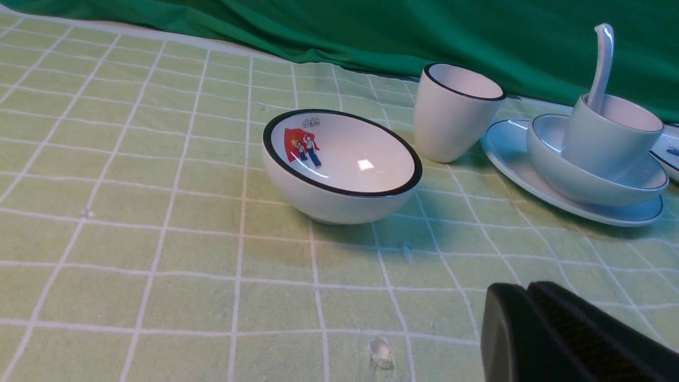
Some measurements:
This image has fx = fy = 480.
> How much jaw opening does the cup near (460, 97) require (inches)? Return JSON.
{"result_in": 3}
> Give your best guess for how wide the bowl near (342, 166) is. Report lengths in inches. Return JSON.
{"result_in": 4}
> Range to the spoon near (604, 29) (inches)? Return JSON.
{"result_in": 17}
